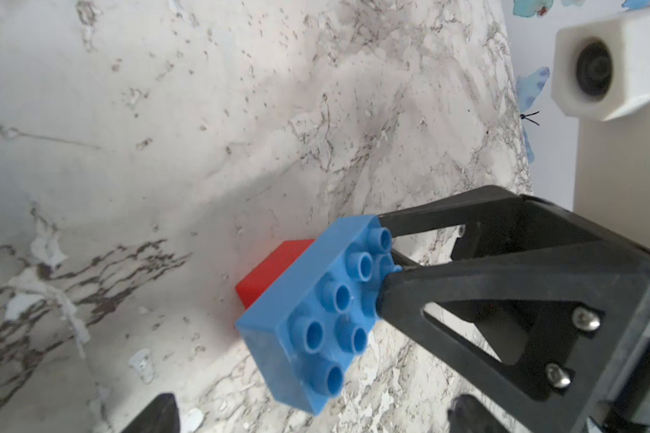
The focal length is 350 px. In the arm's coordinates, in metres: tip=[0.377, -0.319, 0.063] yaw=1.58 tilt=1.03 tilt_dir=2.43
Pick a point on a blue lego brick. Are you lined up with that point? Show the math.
Blue lego brick: pixel (317, 312)
Spot straight below the gripper: (281, 399)
Error right in the picture ≈ 0.006 m
Error up in the picture ≈ 0.023 m
Picture right, in the arm's axes = (cos(yaw), sin(yaw)) = (cos(1.58), sin(1.58)) = (-0.009, 1.000)
Picture up, in the arm's axes = (-sin(yaw), cos(yaw)) = (-1.000, -0.009)
Move = error right × picture right + error up × picture up = 0.006 × (-0.009, 1.000) + 0.023 × (-1.000, -0.009) = (-0.023, 0.006) m
Goal = tip + move = (0.377, -0.319) + (-0.023, 0.006) = (0.354, -0.313) m
Length of the move = √((-0.023)² + 0.006²) = 0.024 m
Lined up (within 0.02 m)? 0.024 ≥ 0.02, so no
